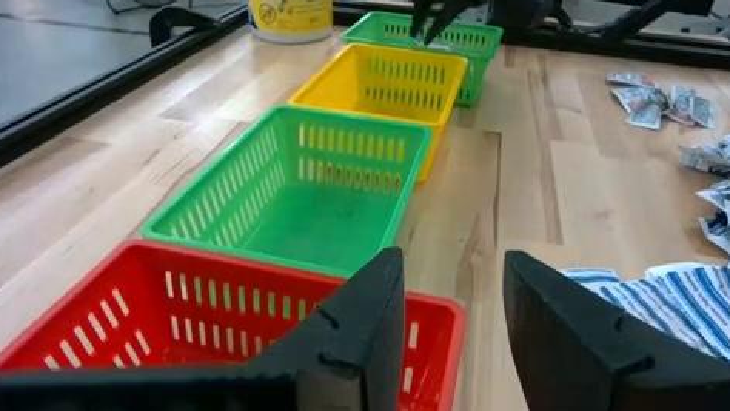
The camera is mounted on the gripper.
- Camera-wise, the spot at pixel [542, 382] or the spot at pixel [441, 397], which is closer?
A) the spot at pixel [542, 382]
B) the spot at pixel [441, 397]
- A
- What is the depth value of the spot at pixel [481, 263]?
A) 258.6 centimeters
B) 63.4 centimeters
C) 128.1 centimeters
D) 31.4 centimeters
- D
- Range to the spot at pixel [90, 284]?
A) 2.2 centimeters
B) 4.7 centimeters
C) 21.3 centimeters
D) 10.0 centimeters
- C
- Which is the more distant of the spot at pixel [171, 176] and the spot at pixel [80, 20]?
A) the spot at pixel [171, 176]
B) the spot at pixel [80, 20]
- B
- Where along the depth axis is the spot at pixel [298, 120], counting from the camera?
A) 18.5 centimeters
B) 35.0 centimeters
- B
